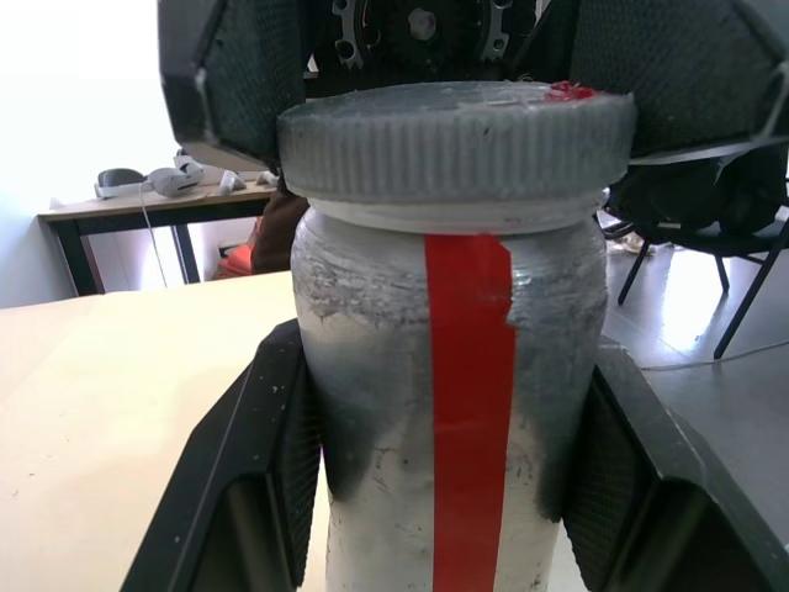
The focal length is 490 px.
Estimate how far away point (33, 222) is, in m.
0.926
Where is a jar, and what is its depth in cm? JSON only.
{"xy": [456, 407], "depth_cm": 6.3}
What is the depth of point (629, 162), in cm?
6.3
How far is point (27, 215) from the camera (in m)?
0.914
